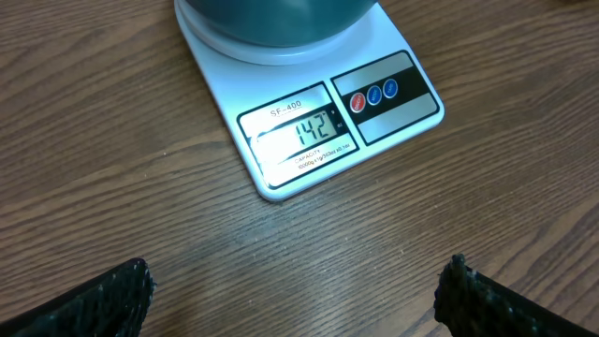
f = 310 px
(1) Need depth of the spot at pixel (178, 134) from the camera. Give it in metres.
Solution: 0.217 m
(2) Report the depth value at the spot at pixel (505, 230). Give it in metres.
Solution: 0.217 m
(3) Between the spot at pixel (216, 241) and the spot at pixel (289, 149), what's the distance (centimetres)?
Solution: 7.7 cm
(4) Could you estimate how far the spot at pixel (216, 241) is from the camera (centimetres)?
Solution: 19.6 cm
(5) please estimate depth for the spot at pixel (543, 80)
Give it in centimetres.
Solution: 26.4 cm
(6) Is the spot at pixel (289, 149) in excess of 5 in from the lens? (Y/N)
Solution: Y
